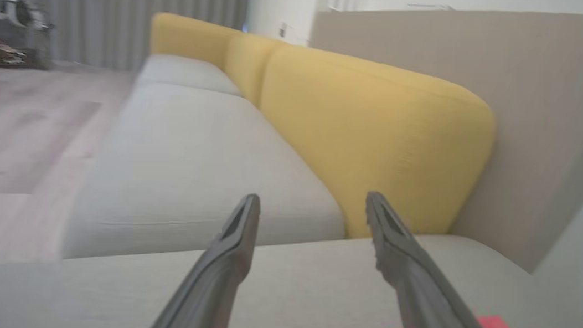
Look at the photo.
(1) Compare the depth of the point at x=25, y=202 and the point at x=577, y=184; which is closer to the camera?
Solution: the point at x=577, y=184
(2) Straight-line distance, the point at x=400, y=13 to the point at x=515, y=46? No need to be exact. Say it as you would aloud.
Solution: fifty-one centimetres
(3) Which has the larger depth value, the point at x=302, y=278 or the point at x=400, y=13?
Solution: the point at x=400, y=13
(4) the camera and the point at x=515, y=46 more than 100 centimetres apart?
Solution: nope
(5) Find the depth of the point at x=404, y=45. No need to be exact. Say it as you would aloud.
Solution: one hundred centimetres
(6) Estimate how far the point at x=30, y=168 lies from the point at x=302, y=278 in the physical scene. No need to be exact. Say it as you would aloud.
Solution: one hundred twenty-nine centimetres
(7) Depth estimate for the point at x=30, y=168, please. No need to be exact. Say it as you would aloud.
Solution: one hundred ten centimetres
